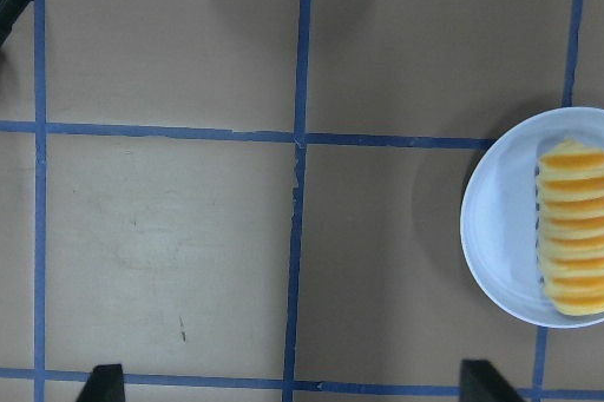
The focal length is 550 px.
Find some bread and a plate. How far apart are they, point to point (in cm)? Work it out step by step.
Bread: at (577, 244), depth ≈ 46.8 cm
Plate: at (498, 210), depth ≈ 50.9 cm
Difference in the image plane ≈ 5.6 cm
Depth difference = 50.9 − 46.8 = 4.1 cm
Total distance = √(difference in the image plane² + depth difference²) = √(5.6² + 4.1²) = 6.9 cm
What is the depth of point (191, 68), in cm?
49.8
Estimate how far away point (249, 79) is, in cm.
49.9
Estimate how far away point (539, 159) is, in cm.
49.7
